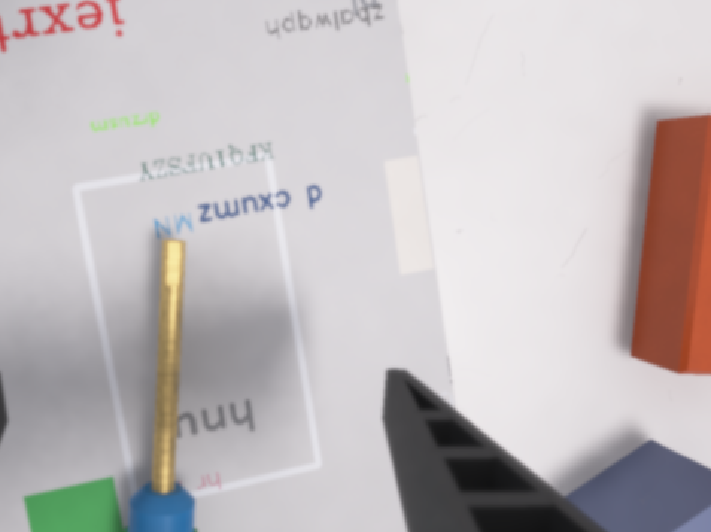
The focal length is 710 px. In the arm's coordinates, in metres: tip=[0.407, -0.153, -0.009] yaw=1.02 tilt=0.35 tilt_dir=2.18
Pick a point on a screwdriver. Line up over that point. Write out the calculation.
Screwdriver: at (163, 499)
Spot straight below the gripper: (184, 353)
Gap right in the picture ~ -0.005 m
Gap up in the picture ~ -0.030 m
Picture right, in the arm's axes = (cos(yaw), sin(yaw)) = (cos(1.02), sin(1.02)) = (0.523, 0.852)
Picture up, in the arm's axes = (-sin(yaw), cos(yaw)) = (-0.852, 0.523)
Move = gap right * picture right + gap up * picture up = -0.005 * (0.523, 0.852) + (-0.030) * (-0.852, 0.523) = (0.023, -0.020) m
New position = tip + move = (0.407, -0.153) + (0.023, -0.020) = (0.430, -0.173) m
Distance to move = sqrt(0.023**2 + (-0.020)**2) = 0.030 m
Already lined up (within 0.02 m)? 0.030 >= 0.02, so no
